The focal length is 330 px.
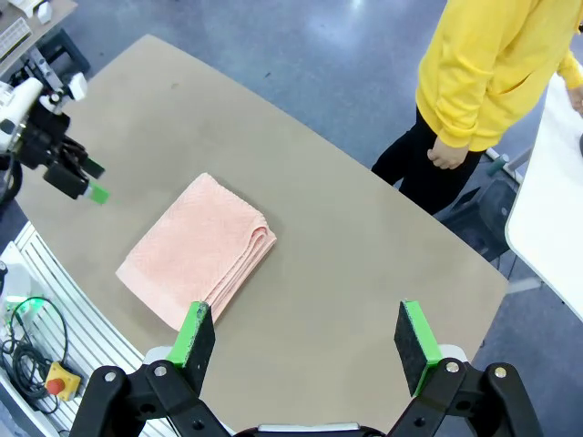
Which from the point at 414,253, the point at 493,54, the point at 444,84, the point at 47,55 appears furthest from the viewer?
the point at 47,55

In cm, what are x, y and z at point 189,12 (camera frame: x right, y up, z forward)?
(-77.3, 158.8, 201.9)

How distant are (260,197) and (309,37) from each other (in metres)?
1.779

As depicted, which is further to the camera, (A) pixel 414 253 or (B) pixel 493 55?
(A) pixel 414 253

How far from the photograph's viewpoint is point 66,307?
71.1cm

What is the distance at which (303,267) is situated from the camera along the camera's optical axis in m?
0.640

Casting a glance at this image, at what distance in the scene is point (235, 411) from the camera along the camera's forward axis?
55.0 centimetres

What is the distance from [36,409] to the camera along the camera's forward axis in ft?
1.995

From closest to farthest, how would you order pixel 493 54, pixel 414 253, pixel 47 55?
pixel 493 54, pixel 414 253, pixel 47 55

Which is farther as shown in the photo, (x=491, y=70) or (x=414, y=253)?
(x=414, y=253)

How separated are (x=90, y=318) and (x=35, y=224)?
0.898ft

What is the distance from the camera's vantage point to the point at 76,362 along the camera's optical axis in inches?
26.47

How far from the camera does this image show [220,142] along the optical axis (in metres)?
0.710

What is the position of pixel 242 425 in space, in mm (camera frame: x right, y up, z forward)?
(-95, -379, 543)

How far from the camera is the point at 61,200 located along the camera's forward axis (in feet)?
2.131

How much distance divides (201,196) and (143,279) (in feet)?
0.620

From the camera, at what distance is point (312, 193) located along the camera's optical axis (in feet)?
2.250

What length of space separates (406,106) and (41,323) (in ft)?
6.757

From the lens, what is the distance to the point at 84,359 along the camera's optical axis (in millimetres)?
677

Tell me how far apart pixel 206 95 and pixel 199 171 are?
212 mm

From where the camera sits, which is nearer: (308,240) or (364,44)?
(308,240)

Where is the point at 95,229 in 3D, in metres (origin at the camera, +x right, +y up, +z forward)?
(-0.432, -0.010, 0.635)

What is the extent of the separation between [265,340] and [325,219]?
266mm
